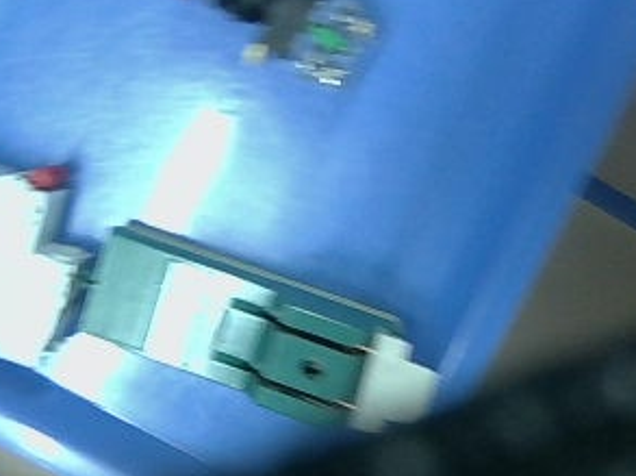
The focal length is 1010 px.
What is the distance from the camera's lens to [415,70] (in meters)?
0.408

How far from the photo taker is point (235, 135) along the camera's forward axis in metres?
0.411

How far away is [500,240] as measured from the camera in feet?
1.293

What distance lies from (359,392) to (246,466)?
74mm

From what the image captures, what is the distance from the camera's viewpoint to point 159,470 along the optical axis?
0.409 metres

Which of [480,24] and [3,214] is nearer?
[3,214]

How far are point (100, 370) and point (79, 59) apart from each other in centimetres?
12.9

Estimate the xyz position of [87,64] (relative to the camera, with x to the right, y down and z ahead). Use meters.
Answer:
(-0.094, -0.071, 0.408)

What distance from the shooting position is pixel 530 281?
0.417 meters

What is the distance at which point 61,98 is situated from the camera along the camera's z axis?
1.344 feet

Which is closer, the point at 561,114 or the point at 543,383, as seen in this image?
the point at 561,114

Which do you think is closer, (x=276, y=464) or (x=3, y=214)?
(x=3, y=214)

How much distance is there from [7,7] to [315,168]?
0.141 m

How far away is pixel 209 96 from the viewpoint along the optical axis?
1.344 feet

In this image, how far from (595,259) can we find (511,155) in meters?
0.056

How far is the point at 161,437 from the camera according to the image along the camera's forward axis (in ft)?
1.385

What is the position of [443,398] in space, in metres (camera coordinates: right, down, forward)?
(0.049, 0.063, 0.393)

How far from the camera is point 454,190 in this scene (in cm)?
41.2

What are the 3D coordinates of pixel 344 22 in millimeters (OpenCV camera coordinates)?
(10, -85, 398)

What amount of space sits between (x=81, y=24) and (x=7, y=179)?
7.4 cm

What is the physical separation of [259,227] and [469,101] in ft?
0.326
